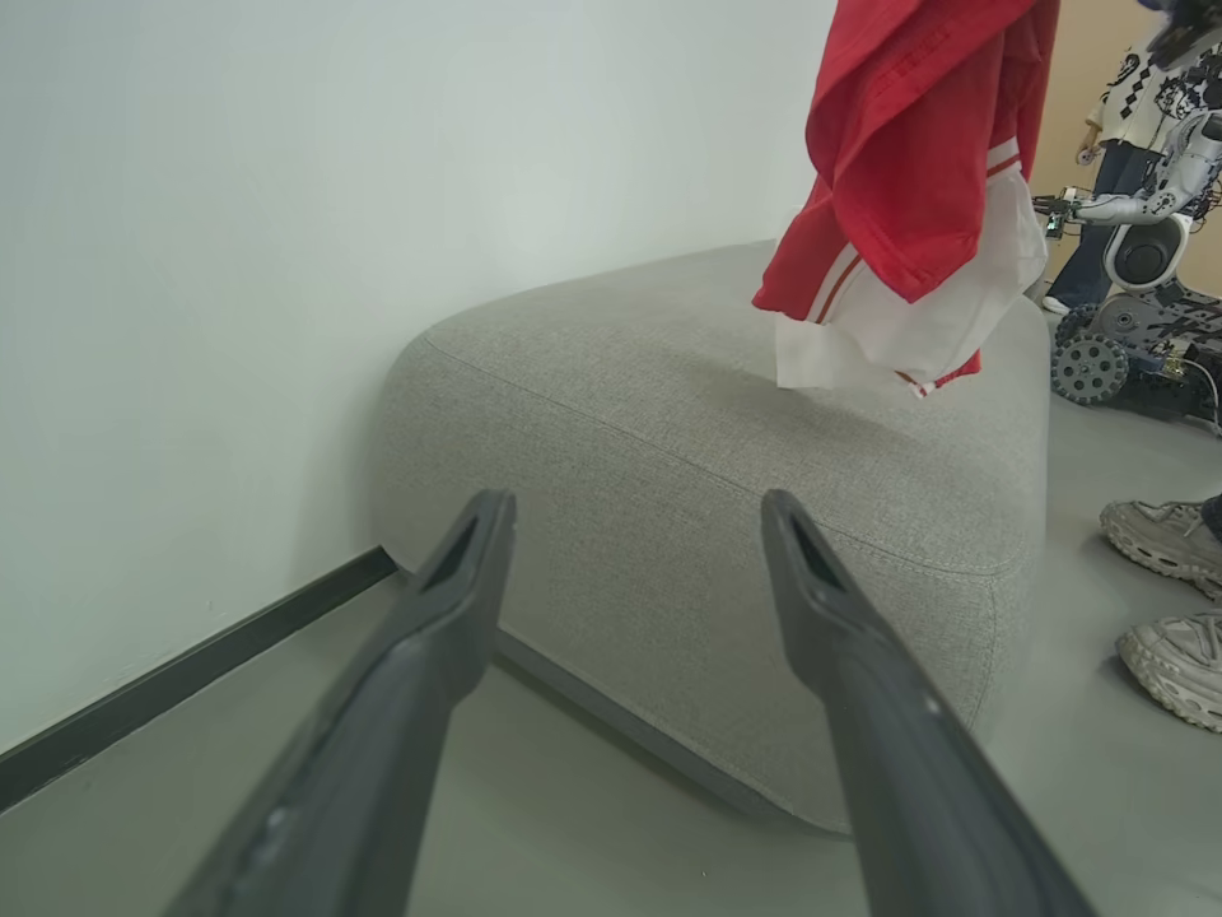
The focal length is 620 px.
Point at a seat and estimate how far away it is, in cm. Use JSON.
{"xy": [680, 422], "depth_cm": 43.7}
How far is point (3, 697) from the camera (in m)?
0.409
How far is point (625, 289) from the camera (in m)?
0.625
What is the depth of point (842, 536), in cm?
38.4
